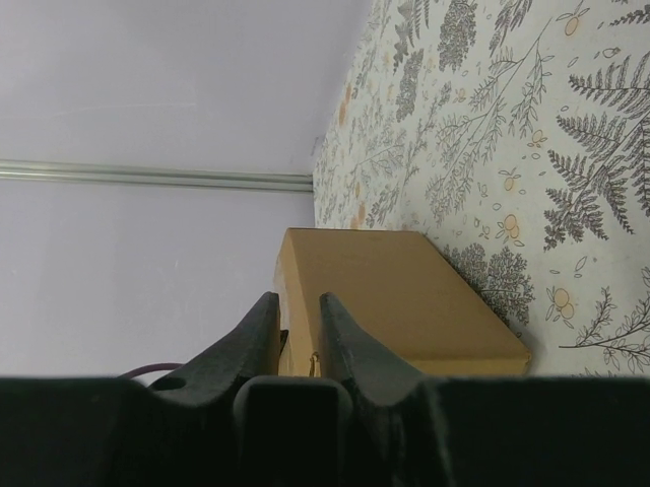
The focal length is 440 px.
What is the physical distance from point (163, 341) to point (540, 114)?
2.505 feet

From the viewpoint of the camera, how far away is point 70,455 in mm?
29

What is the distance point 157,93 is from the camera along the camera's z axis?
28.26 inches

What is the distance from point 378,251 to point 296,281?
76 mm

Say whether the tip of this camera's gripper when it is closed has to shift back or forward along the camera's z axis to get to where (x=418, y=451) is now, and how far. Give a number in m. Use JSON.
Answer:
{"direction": "back", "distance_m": 0.114}

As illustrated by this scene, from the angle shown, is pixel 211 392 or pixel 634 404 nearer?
pixel 634 404

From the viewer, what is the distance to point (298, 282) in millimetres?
298

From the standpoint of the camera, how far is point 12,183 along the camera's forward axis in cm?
87.5

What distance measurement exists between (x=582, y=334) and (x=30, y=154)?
0.983 meters

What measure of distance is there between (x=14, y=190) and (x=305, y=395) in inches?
40.87

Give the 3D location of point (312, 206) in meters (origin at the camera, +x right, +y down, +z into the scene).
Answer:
(-0.030, -0.083, 0.998)

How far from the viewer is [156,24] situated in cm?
59.7

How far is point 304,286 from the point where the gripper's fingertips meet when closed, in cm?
13.7

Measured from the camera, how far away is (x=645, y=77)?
0.625 ft

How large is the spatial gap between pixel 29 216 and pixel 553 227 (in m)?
0.953

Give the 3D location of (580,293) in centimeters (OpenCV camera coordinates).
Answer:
(12.4, 2.5, 21.9)

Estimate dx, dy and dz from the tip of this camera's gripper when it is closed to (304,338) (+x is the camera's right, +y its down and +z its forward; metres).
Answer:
(-0.003, 0.034, 0.101)

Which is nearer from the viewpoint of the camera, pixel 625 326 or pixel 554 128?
pixel 625 326

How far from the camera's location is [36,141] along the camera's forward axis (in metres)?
0.815

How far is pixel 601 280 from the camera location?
0.207 m

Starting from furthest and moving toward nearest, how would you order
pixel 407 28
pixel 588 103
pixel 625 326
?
pixel 407 28 > pixel 588 103 > pixel 625 326

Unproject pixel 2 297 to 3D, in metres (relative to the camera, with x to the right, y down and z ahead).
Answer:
(-0.613, 0.103, 0.794)

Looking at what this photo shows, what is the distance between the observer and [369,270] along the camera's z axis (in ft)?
1.026

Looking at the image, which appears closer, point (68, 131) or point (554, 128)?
point (554, 128)

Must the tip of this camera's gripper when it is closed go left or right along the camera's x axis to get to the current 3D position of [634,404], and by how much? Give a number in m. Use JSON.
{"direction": "right", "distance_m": 0.031}

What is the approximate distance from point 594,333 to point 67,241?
915 millimetres

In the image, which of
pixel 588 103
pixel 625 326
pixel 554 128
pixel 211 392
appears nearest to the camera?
pixel 211 392
